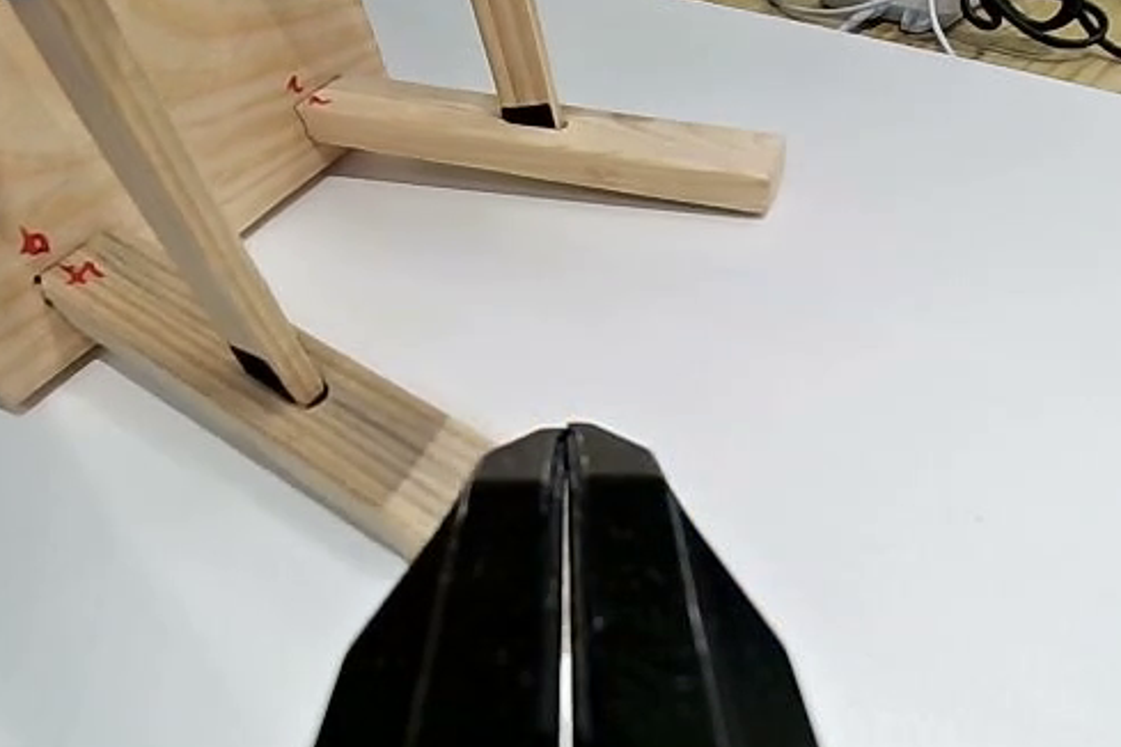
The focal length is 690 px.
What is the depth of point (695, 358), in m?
0.240
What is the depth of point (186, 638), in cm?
18.6
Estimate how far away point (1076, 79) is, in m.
0.372
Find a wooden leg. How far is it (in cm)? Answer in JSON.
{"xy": [124, 118], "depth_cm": 14.6}
